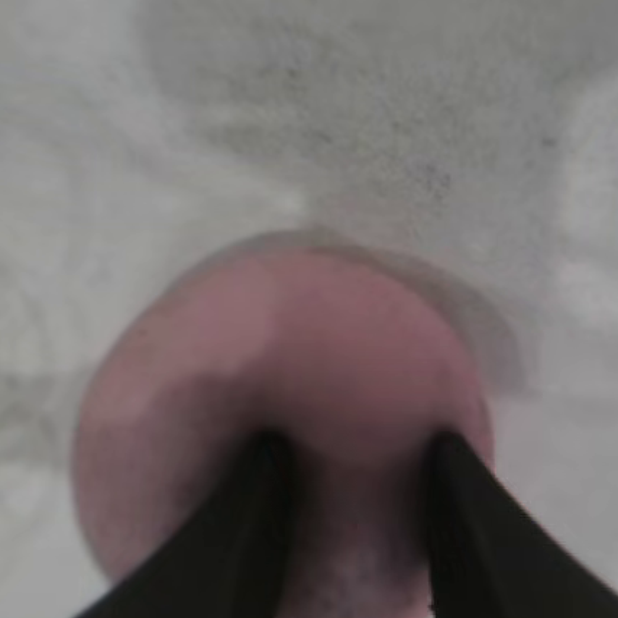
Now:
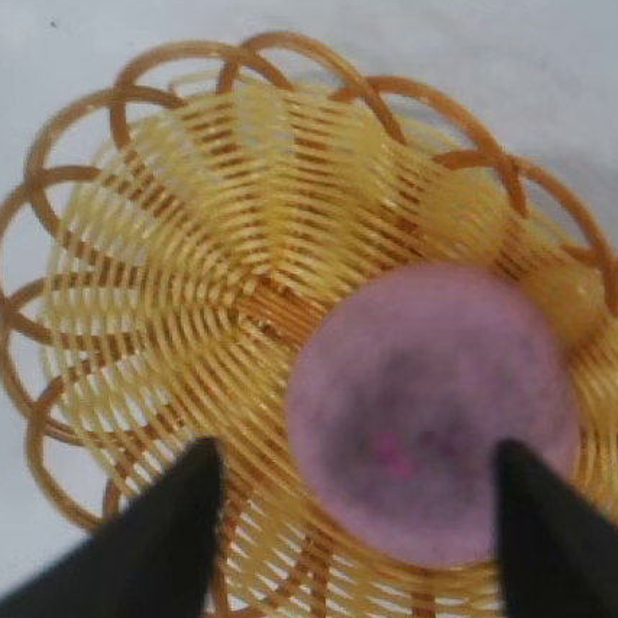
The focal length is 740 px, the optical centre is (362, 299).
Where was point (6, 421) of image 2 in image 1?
out of view
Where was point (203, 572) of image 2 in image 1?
on the gripper
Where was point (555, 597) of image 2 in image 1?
on the gripper
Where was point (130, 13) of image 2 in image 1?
out of view
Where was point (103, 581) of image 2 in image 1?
on the gripper
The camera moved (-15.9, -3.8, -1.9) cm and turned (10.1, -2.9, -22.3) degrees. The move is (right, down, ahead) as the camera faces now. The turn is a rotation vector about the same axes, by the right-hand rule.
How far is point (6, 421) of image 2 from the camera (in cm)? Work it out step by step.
In image 1: out of view, so can't triangulate
Depth ≈ 23.5 cm
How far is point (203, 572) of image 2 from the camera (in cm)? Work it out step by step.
In image 1: it moves with the camera, so can't triangulate
Depth ≈ 10.8 cm
